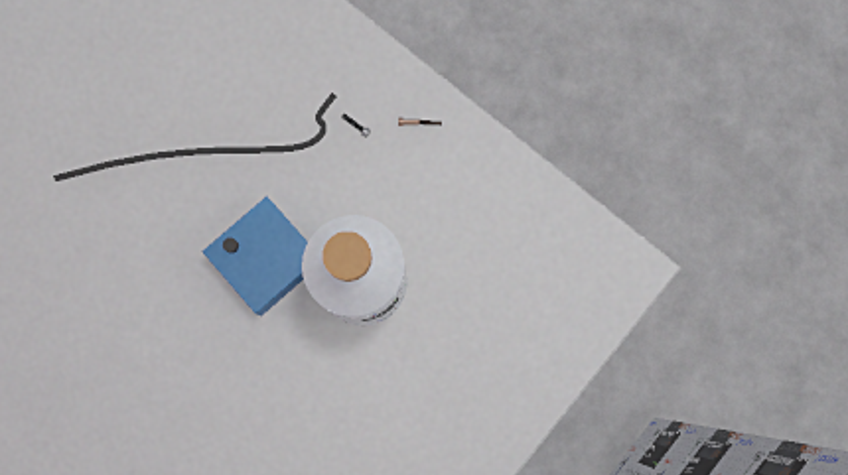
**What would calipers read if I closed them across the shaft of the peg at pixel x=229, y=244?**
1.1 centimeters

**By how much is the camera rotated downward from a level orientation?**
81°

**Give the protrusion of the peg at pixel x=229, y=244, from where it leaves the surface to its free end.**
0.8 centimeters

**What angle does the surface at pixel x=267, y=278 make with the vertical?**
90°

